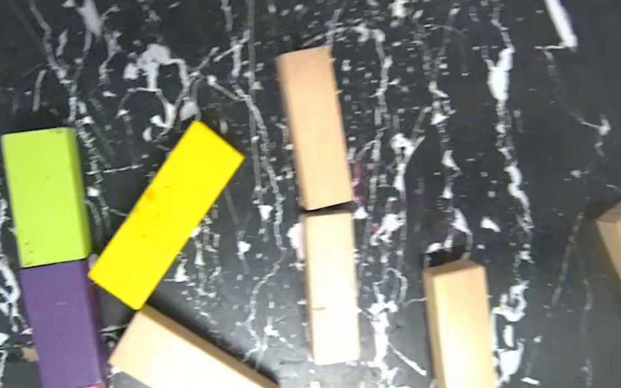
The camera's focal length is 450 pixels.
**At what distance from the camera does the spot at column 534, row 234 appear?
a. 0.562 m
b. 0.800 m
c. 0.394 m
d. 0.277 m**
d

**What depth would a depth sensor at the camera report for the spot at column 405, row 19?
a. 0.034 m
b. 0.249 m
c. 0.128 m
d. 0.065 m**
b

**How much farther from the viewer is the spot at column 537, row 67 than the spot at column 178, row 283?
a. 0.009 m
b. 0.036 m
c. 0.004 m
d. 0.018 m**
b

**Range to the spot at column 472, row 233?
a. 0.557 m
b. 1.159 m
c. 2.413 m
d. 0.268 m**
d

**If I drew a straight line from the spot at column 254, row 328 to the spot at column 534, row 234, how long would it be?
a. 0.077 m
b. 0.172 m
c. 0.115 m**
b

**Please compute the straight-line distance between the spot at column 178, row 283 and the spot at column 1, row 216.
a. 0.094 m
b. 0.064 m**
a

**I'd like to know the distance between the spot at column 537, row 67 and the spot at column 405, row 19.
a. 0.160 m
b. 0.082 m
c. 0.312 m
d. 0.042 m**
b

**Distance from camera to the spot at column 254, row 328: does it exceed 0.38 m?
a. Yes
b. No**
b

